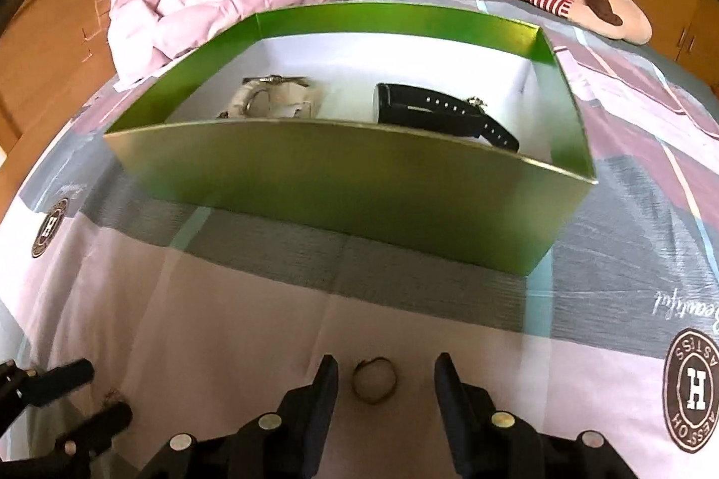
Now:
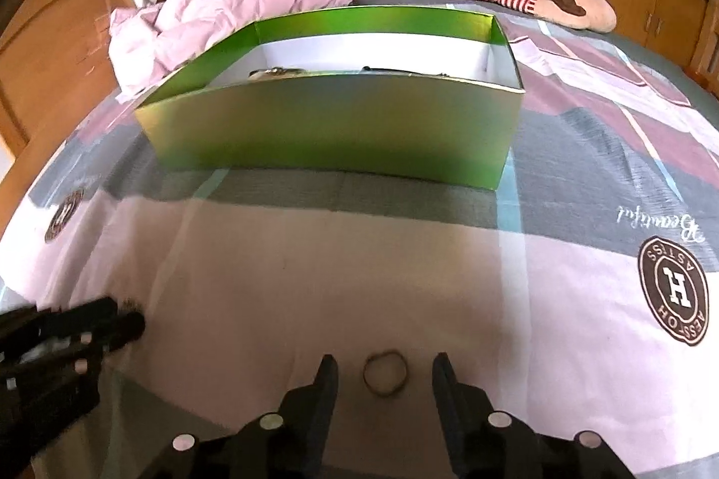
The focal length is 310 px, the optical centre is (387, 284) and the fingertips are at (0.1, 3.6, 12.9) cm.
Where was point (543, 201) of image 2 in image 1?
[578, 290]
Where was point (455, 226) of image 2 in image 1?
[474, 327]
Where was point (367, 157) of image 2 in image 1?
[377, 225]
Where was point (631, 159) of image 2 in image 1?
[677, 231]
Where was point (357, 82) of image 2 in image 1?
[375, 144]
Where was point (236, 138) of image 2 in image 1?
[222, 179]
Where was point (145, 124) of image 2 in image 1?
[119, 151]
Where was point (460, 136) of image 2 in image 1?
[494, 213]
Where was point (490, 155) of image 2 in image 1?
[530, 238]
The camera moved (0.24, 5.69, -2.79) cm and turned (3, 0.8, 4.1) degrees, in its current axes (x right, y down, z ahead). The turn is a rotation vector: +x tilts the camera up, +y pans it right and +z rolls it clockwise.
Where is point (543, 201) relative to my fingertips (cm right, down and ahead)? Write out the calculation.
In image 1: (578, 290)
Lens distortion: too large to triangulate
Estimated depth ~ 17.7 cm
Right of the camera ~ 10.0 cm
Down from the camera ~ -5.4 cm
From the fingertips = (right, down, depth) - fingertips = (10.0, -5.4, 17.7) - (0.1, 3.6, 12.9) = (9.9, -9.0, 4.8) cm
Between the fingers? no
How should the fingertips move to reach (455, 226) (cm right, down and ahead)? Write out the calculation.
In image 1: (474, 327)
Lens distortion: small
Corrected for the turn = (474, 327) rotated by (-3, -0.8, -4.1) degrees = (473, 337)
Parallax in y = 337 - 226 = 111 px
Pixels from centre = 337 - 284 = 53 px
Depth = (focal length * move down - pixels from centre * move ahead) / parallax = (310 * 5.69 - 53 * (-2.79)) / 111 = (1763.9 - (-147.87)) / 111 = 1911.77 / 111 = 17.2 cm
Right of the camera ~ 3.9 cm
Down from the camera ~ -3.3 cm
From the fingertips = (right, down, depth) - fingertips = (3.9, -3.3, 17.2) - (0.1, 3.6, 12.9) = (3.8, -6.9, 4.3) cm
Between the fingers? no
